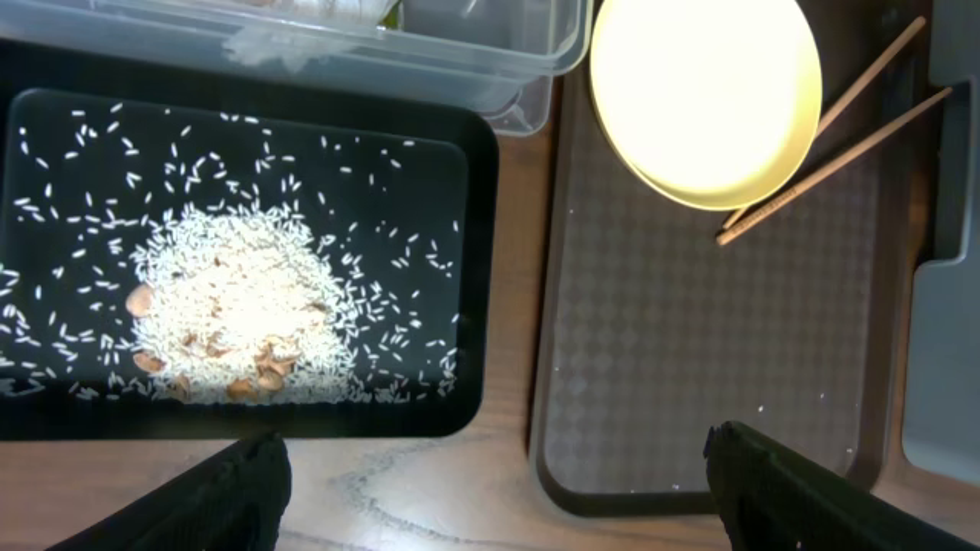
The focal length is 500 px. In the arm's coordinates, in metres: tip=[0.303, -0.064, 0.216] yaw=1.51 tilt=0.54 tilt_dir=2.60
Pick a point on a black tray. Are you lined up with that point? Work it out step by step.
Black tray: at (440, 190)
Spot straight below the gripper: (396, 335)
Offset right in the picture ≈ 0.025 m
Offset up in the picture ≈ 0.092 m
Picture right, in the arm's axes = (cos(yaw), sin(yaw)) = (cos(1.51), sin(1.51)) = (0.061, 0.998)
Picture up, in the arm's axes = (-sin(yaw), cos(yaw)) = (-0.998, 0.061)
Move = offset right * picture right + offset up * picture up = 0.025 * (0.061, 0.998) + 0.092 * (-0.998, 0.061) = (-0.090, 0.031) m
New position = tip + move = (0.303, -0.064) + (-0.090, 0.031) = (0.213, -0.033) m
Distance to move = sqrt((-0.090)^2 + 0.031^2) = 0.095 m
Lined up (within 0.02 m)? 0.095 >= 0.02, so no
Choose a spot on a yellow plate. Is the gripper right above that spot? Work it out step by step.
Yellow plate: at (706, 63)
Spot straight below the gripper: (396, 335)
Offset right in the picture ≈ 0.221 m
Offset up in the picture ≈ 0.196 m
Picture right, in the arm's axes = (cos(yaw), sin(yaw)) = (cos(1.51), sin(1.51)) = (0.061, 0.998)
Picture up, in the arm's axes = (-sin(yaw), cos(yaw)) = (-0.998, 0.061)
Move = offset right * picture right + offset up * picture up = 0.221 * (0.061, 0.998) + 0.196 * (-0.998, 0.061) = (-0.182, 0.233) m
New position = tip + move = (0.303, -0.064) + (-0.182, 0.233) = (0.121, 0.169) m
Distance to move = sqrt((-0.182)^2 + 0.233^2) = 0.296 m
Lined up (within 0.02 m)? 0.296 >= 0.02, so no
